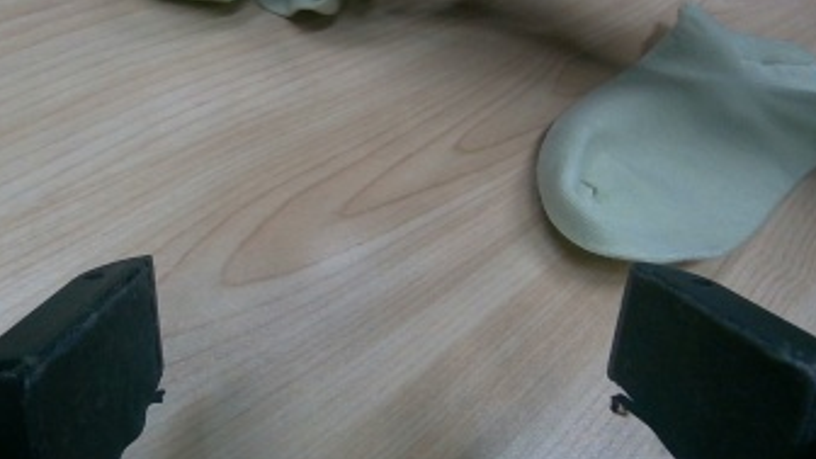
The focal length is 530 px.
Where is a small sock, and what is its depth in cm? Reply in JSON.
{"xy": [678, 151], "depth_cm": 18.7}
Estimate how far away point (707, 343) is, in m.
0.072
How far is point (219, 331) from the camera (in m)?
0.122
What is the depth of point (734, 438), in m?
0.068
